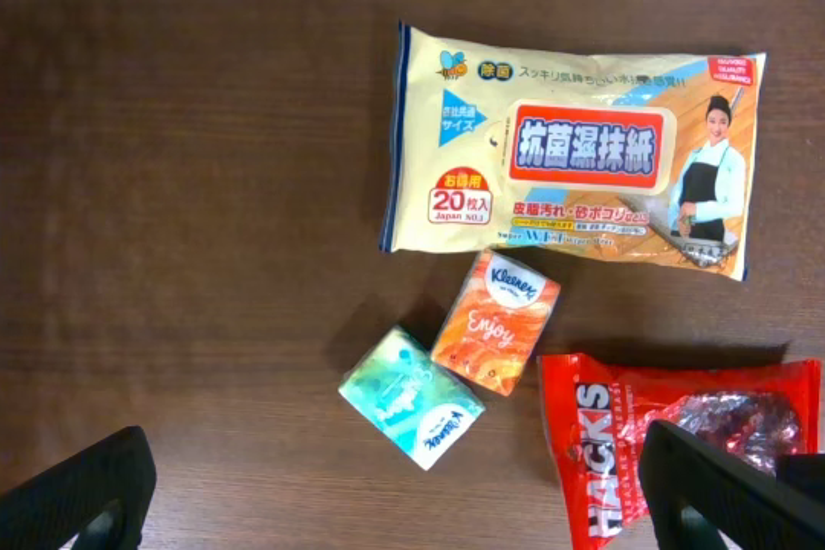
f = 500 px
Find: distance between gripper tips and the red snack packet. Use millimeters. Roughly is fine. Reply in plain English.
268 millimeters in a straight line.
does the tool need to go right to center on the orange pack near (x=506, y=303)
yes
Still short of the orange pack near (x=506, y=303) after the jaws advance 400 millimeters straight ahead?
no
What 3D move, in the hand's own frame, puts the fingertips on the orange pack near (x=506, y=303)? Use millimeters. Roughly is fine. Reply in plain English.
Go 63 millimeters right, 72 millimeters down and 187 millimeters forward.
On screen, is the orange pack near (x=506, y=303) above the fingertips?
Yes.
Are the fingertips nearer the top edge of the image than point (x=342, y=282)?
No.
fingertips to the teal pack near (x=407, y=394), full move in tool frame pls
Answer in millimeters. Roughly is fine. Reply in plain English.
The TCP reaches the teal pack near (x=407, y=394) after a tool-frame translation of 5 millimeters right, 123 millimeters down and 165 millimeters forward.
